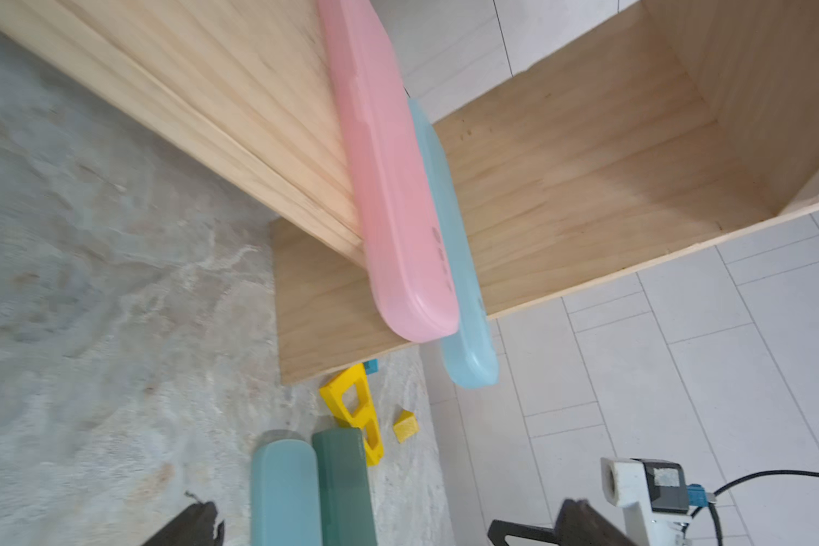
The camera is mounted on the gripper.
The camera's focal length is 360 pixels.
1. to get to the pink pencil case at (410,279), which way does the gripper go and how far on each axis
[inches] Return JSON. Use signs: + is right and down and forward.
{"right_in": 0, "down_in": -1, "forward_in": 3}
